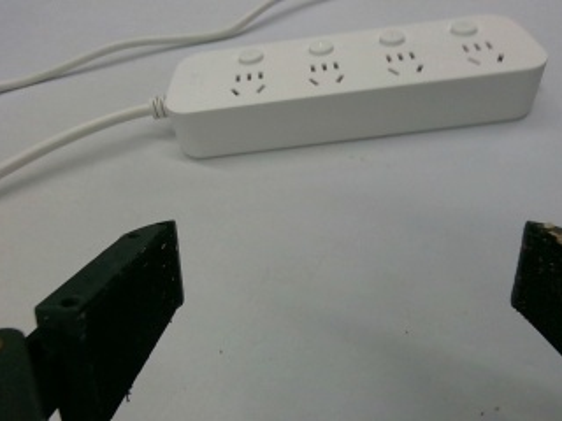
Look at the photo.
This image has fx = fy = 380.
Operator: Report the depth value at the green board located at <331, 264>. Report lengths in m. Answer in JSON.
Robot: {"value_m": null}
Operator: depth from camera for the strip located at <359, 83>
Report lengths in m. Answer in JSON.
Robot: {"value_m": 0.195}
Operator: From the point at <69, 99>, how far is the point at <345, 390> in m? Answer in JSON.
Robot: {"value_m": 0.283}
